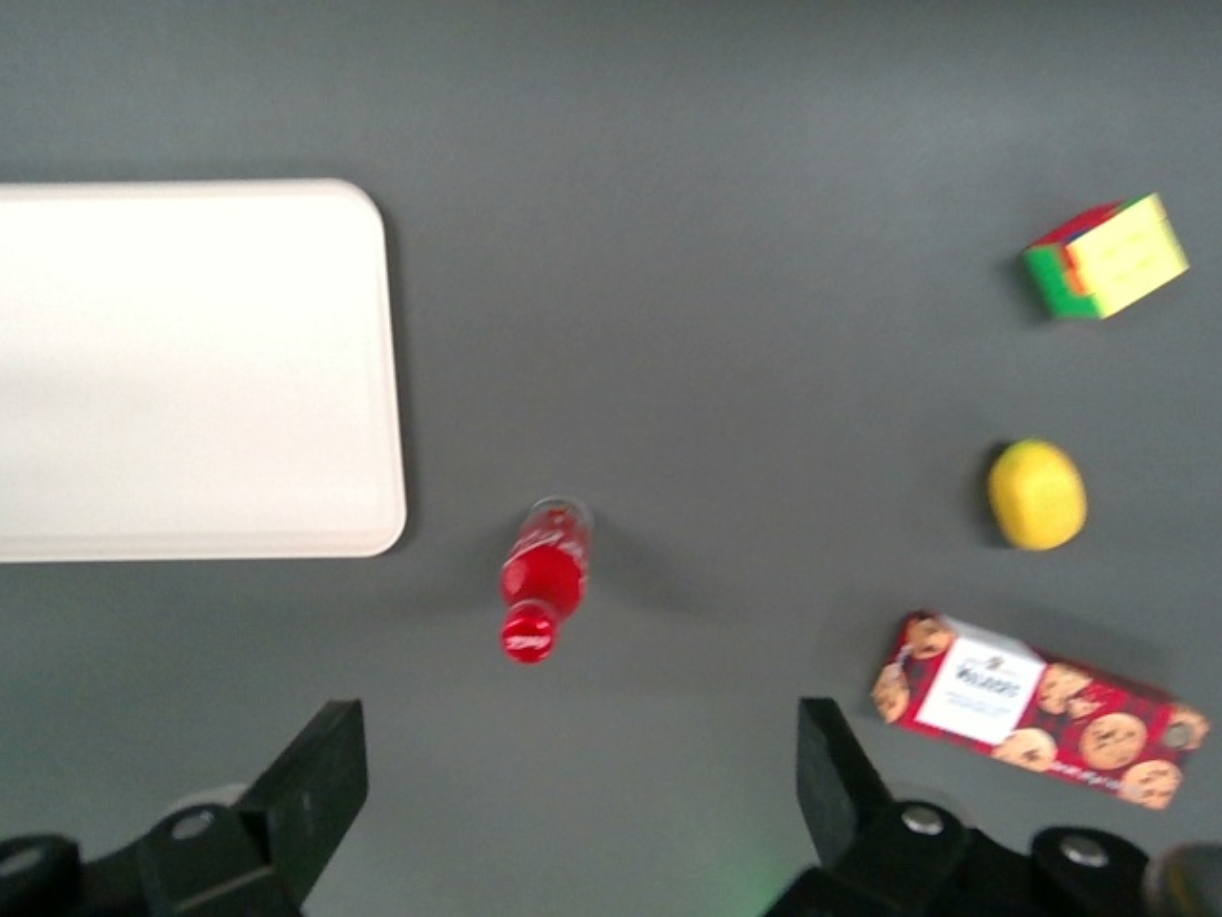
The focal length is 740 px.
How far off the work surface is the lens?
It's 53.9 cm up.

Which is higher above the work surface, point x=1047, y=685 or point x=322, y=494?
Point x=1047, y=685 is higher.

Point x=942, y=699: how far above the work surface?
It's 4.5 cm up.

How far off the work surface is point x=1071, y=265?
Its height is 5.5 cm.

